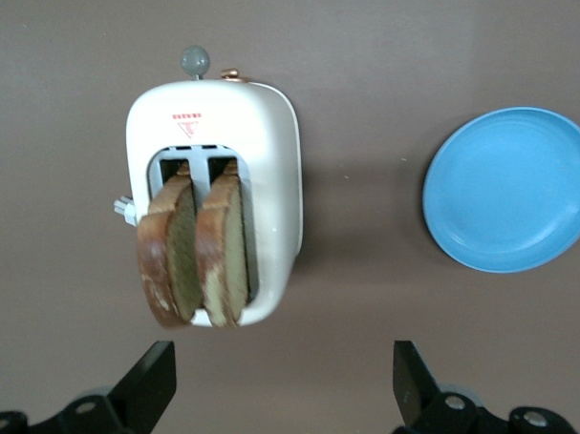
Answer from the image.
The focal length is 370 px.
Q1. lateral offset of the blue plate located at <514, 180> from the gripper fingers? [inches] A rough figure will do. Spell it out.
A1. right: ten inches

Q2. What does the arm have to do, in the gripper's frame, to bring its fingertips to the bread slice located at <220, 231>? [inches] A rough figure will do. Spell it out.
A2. left: two inches / up: two inches / forward: four inches

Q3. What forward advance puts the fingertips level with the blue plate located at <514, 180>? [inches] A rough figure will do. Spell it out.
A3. eleven inches

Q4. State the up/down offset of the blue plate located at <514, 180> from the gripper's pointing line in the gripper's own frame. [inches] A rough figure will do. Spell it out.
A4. up: three inches

